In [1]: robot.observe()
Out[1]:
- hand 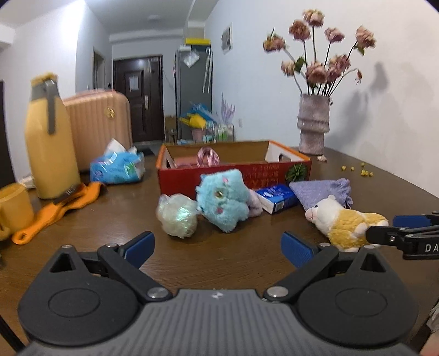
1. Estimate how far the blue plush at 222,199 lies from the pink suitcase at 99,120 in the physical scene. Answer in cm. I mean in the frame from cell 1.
The distance is about 45.6 centimeters.
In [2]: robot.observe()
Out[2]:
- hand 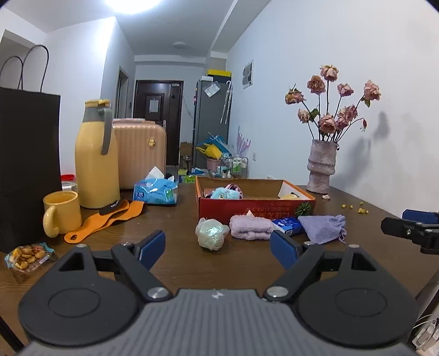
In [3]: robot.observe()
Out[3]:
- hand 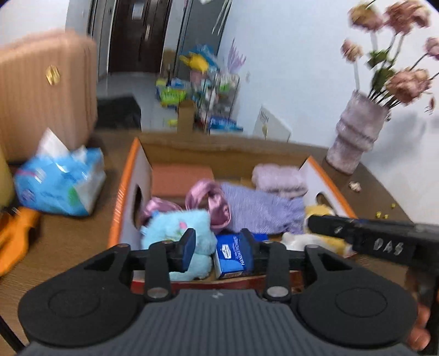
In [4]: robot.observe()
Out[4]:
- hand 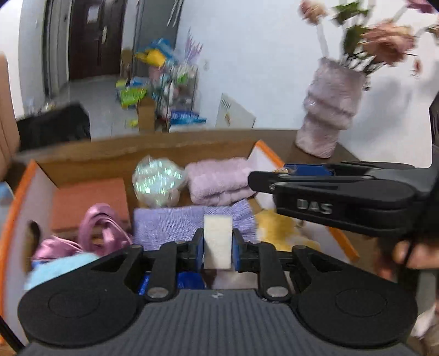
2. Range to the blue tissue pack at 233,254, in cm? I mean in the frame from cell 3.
I'd say 22.3 centimeters.
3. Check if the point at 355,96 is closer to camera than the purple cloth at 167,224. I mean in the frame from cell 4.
No
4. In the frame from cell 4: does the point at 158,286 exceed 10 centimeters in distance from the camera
No
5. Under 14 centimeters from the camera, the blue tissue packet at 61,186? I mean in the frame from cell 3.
No
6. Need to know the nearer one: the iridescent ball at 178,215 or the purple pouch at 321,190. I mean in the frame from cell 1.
It looks like the iridescent ball is nearer.
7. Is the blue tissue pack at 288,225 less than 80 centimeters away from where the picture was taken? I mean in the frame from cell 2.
Yes
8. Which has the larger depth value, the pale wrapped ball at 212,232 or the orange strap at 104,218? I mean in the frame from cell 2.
Looks like the orange strap.
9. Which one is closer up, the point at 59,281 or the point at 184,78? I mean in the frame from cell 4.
The point at 59,281 sits closer.
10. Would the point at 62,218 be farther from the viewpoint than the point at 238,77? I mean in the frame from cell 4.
No
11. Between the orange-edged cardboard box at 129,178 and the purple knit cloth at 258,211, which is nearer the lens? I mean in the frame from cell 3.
Pretty sure it's the orange-edged cardboard box.
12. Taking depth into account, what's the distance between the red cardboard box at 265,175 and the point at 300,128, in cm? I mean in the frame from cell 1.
Somewhere around 45.0 centimeters.
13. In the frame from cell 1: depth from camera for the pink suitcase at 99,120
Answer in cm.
It's roughly 50.1 centimeters from the lens.
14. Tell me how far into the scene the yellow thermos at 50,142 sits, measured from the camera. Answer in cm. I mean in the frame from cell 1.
The depth is 34.8 centimeters.
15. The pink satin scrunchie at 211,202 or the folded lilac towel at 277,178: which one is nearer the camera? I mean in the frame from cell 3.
Should be the pink satin scrunchie.
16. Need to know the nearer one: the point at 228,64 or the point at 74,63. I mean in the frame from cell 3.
That would be the point at 74,63.
